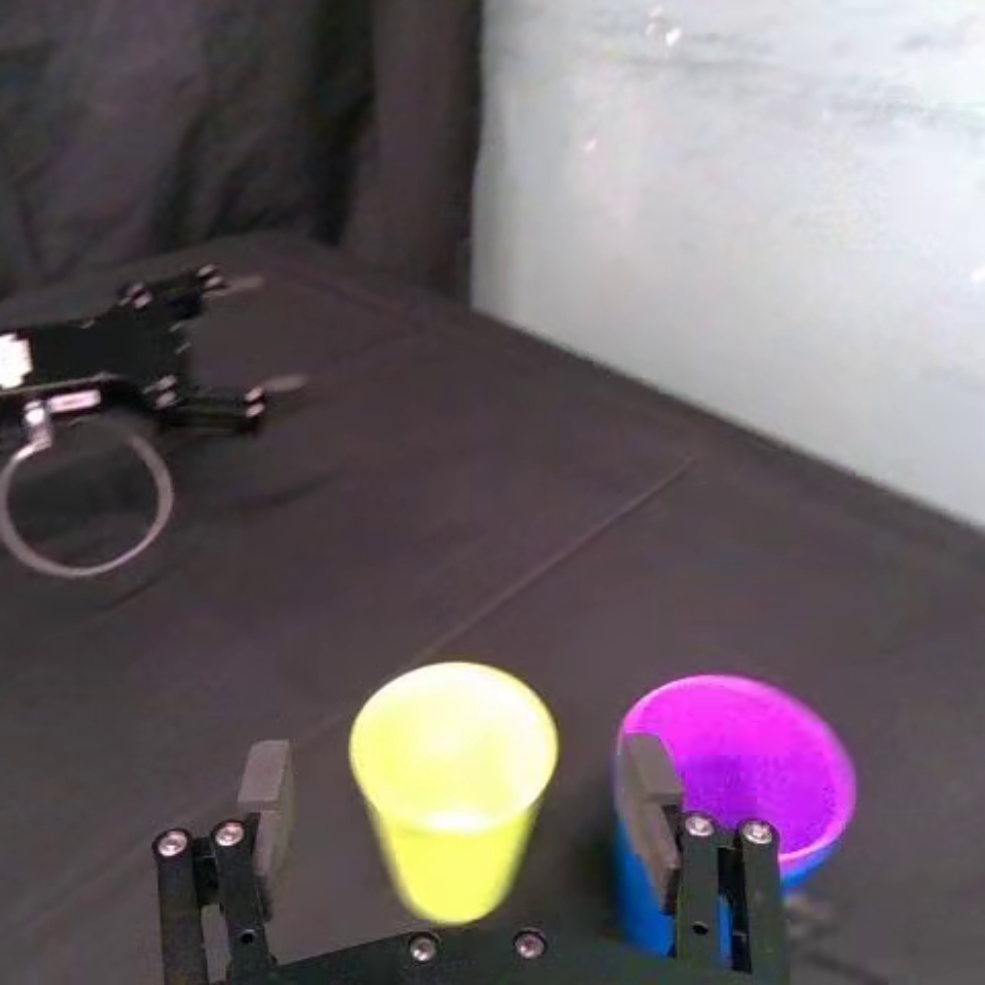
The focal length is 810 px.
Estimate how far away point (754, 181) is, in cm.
74.4
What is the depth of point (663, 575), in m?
0.439
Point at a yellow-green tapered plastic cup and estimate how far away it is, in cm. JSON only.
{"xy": [452, 747], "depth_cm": 28.6}
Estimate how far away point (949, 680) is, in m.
0.376
